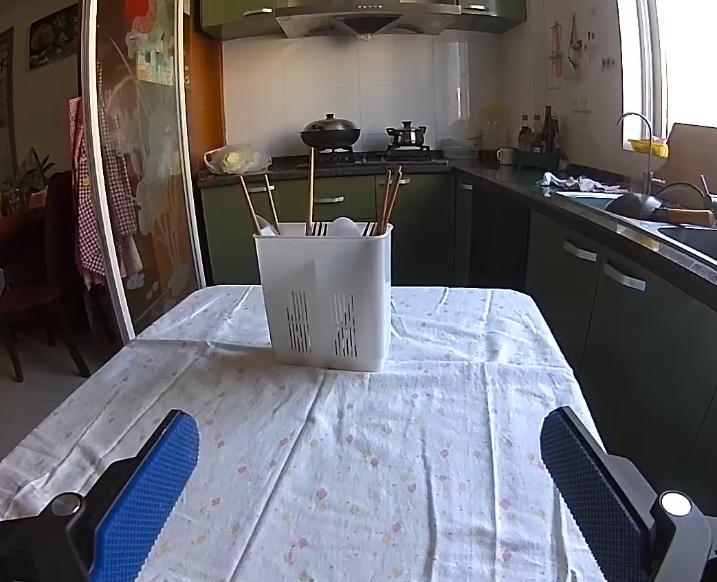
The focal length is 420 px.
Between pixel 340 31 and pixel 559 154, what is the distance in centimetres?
141.1

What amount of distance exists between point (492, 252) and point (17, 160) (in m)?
3.29

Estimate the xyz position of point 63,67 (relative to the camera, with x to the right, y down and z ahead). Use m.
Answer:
(-2.059, -1.570, 2.115)

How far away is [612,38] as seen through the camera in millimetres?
1281

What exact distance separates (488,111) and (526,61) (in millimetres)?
428

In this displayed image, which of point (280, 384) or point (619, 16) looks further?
point (619, 16)

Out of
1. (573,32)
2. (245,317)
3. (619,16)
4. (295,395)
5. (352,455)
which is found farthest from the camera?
(573,32)

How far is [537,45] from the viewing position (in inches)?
73.54

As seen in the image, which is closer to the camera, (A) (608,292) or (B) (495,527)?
(B) (495,527)

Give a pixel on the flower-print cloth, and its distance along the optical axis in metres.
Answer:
(368, 499), 0.301 metres

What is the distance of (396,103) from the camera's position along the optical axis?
7.761ft

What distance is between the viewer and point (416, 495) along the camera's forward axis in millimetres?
301

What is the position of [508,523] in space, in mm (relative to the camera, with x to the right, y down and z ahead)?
(110, 170, 263)

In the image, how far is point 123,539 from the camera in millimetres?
66

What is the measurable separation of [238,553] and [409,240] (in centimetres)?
194.7

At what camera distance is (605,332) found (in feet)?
2.58

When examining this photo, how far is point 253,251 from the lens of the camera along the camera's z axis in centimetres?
211.6

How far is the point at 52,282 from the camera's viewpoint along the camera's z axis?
1574 mm
